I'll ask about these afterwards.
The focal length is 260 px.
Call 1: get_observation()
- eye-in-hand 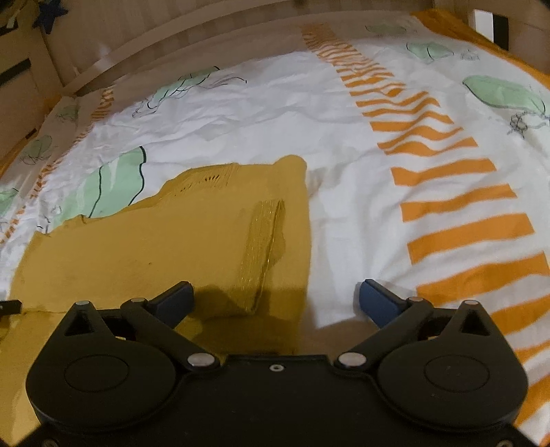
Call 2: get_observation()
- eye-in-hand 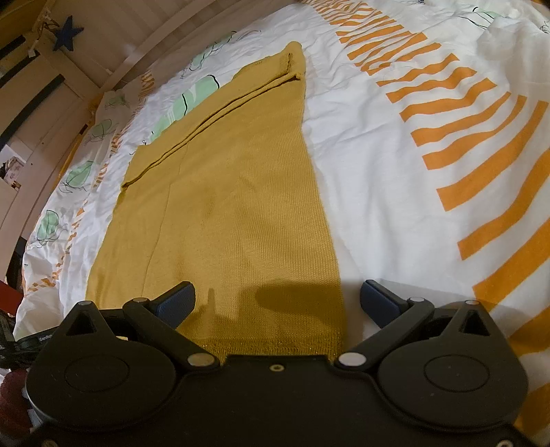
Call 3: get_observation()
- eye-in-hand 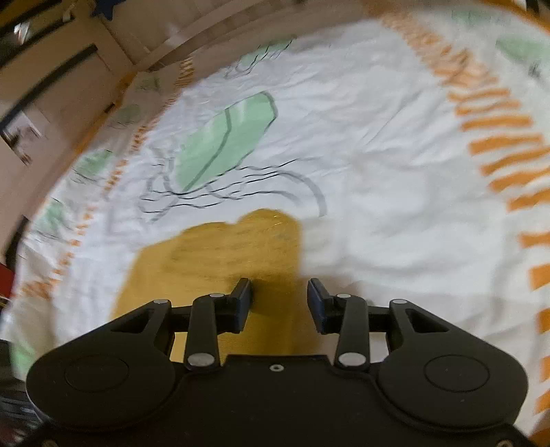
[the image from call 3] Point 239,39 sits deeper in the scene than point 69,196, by 22.7cm.
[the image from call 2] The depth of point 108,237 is 36.4cm.
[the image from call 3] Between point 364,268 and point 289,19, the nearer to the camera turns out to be point 364,268.
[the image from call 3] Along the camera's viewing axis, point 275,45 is 68.7cm out.
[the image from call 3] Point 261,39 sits 79.3cm from the camera.
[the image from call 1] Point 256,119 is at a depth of 29.0cm.
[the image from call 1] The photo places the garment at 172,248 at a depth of 17.0cm.
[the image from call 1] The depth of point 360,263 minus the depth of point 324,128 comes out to -9.7cm.
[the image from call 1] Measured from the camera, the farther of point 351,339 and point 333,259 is point 333,259.
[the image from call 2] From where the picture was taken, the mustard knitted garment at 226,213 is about 21.2cm away.
